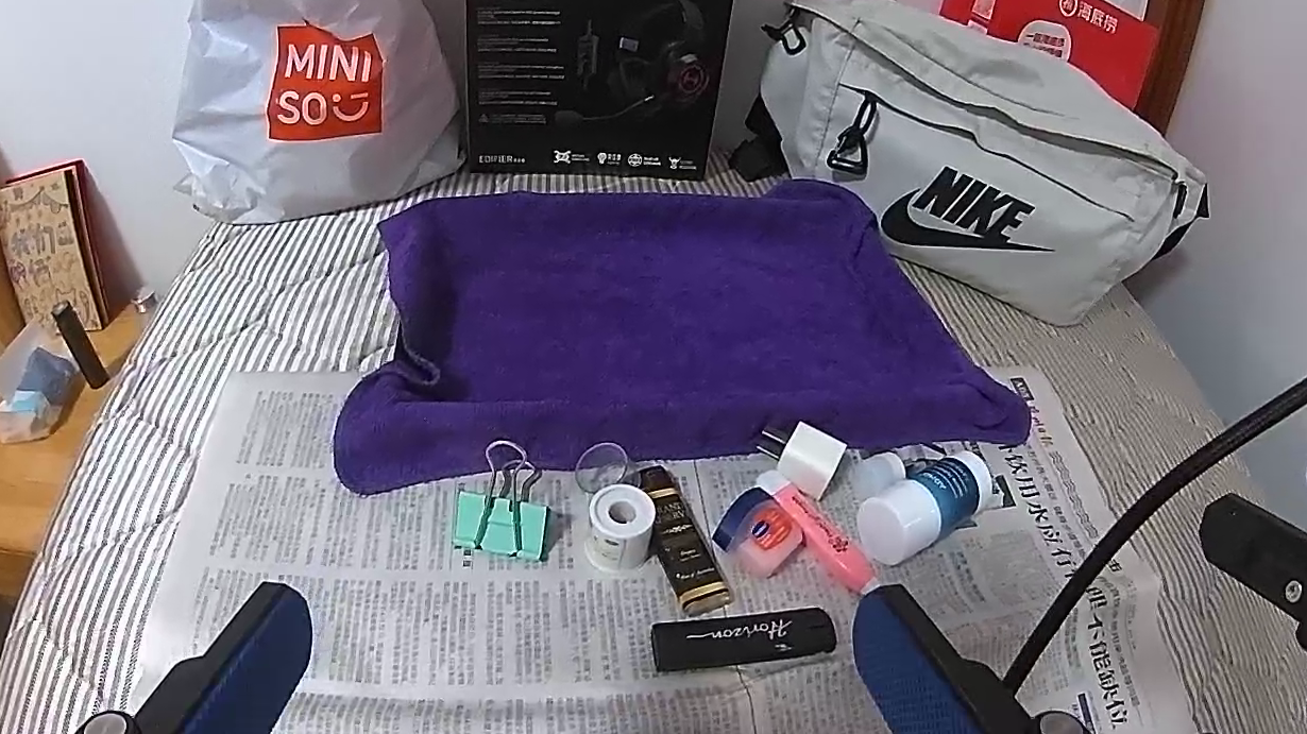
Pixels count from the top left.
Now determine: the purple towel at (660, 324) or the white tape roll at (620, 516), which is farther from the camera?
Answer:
the purple towel
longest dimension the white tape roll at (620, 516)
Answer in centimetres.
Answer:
3.9 centimeters
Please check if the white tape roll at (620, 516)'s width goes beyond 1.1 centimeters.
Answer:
yes
